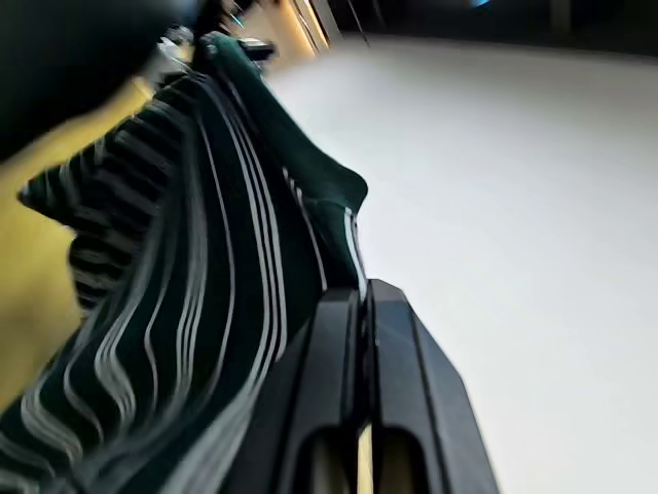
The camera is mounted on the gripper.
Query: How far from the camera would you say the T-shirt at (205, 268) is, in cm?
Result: 14.6
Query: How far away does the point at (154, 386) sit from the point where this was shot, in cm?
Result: 13.0
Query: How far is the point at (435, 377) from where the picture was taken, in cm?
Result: 6.2
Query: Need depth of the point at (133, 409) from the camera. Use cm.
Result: 12.8
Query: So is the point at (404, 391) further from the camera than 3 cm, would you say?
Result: yes
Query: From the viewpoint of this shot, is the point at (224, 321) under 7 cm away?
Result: no
